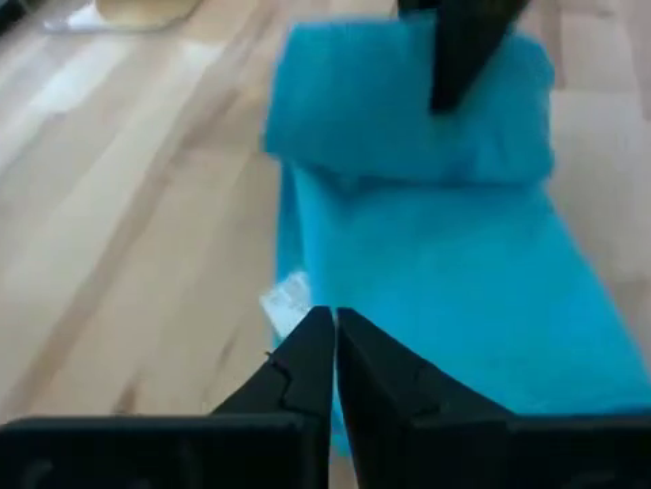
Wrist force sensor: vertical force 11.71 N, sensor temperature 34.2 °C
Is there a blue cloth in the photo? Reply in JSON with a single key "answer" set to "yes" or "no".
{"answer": "yes"}
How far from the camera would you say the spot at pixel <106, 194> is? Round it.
22cm
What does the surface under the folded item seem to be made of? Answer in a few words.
light-coloured wood
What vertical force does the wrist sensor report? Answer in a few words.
11.71 N
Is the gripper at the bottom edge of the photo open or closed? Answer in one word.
closed
